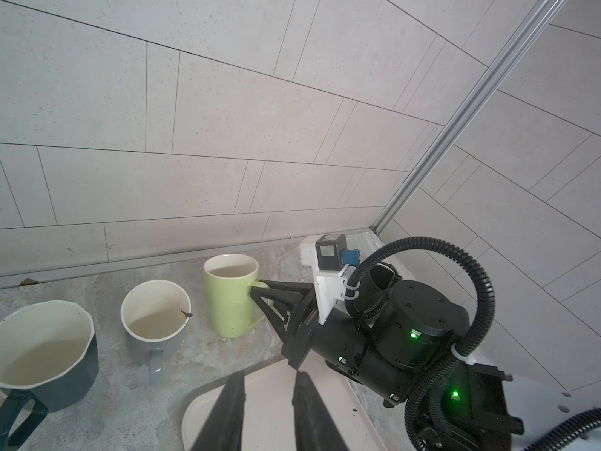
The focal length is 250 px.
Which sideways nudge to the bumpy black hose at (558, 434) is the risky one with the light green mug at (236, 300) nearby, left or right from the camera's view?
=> Left.
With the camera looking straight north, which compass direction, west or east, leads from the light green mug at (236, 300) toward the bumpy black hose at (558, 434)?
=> East.
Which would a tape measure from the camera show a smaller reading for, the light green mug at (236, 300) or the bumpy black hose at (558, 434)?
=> The bumpy black hose.
